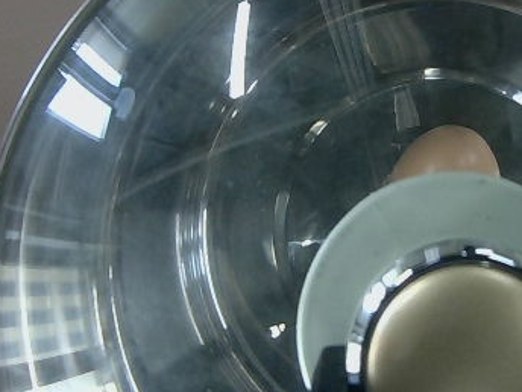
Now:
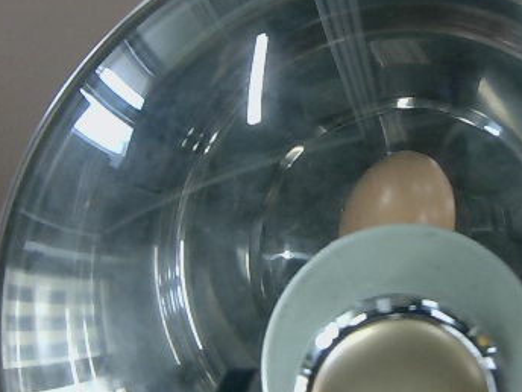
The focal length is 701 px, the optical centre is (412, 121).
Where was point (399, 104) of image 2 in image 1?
[426, 75]
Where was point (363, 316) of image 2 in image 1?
[411, 271]
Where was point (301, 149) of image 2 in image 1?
[324, 123]
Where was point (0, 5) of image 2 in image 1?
out of view
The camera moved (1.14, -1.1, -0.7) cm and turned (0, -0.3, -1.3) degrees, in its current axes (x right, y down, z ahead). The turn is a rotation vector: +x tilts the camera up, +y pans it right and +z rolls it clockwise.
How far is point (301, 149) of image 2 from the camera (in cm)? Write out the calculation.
In image 1: (324, 123)
Lens distortion: small
With the camera's turn undone = (324, 123) rotated by (0, 0.3, 1.3) degrees = (328, 121)
Shift in y = 121 - 149 = -28 px
Pixels from centre = 121 - 121 = 0 px
Depth = (focal length × move down - pixels from centre × move ahead) / shift = (701 × (-1.1) - 0 × (-0.7)) / (-28) = (-771.1 - 0) / (-28) = -771.1 / (-28) = 27.5 cm
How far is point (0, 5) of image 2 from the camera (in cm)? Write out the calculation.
In image 1: out of view, so can't triangulate
Depth by eye ≈ 33.9 cm
